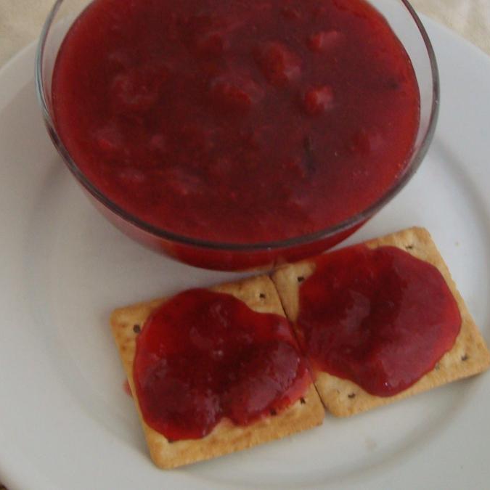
The square cracker at pixel (x=443, y=371) less wide than 4 inches?
Answer:
Yes
